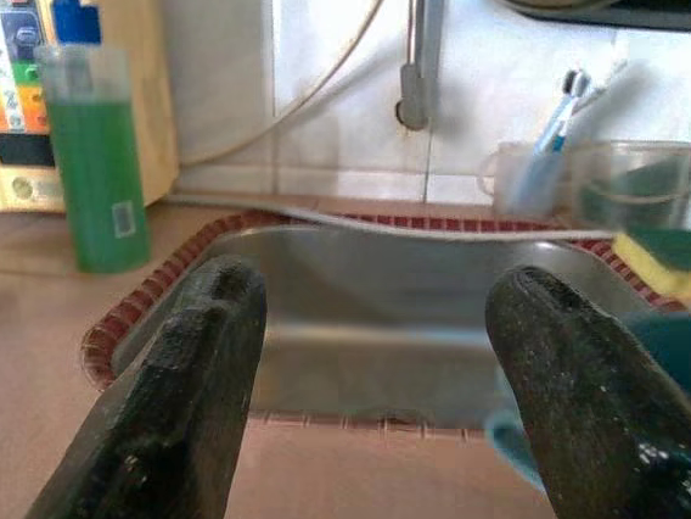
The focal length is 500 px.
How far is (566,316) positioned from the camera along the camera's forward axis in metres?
0.080

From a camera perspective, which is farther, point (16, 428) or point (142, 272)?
point (142, 272)

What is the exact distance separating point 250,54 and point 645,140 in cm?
47.2

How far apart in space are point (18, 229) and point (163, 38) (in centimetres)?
26.4

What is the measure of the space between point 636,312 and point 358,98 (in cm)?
37.0

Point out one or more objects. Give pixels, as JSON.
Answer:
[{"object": "cup", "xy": [667, 364]}, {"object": "sink", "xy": [399, 303]}]

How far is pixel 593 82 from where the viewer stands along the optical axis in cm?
48.4

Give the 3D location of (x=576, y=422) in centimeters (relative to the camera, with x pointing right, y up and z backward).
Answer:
(3.3, -2.3, -7.1)

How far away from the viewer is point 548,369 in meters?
0.079

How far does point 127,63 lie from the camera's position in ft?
1.237

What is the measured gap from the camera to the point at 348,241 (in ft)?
1.829

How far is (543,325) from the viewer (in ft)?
0.271

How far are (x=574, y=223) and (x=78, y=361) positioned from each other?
481 millimetres

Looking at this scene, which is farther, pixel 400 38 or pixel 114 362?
pixel 400 38

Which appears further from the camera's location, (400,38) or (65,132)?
(400,38)

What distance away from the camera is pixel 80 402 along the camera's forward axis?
0.848 ft

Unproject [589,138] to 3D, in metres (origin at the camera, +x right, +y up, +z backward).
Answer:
(0.288, 0.143, -0.576)

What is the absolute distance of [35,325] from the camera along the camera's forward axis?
0.327 metres
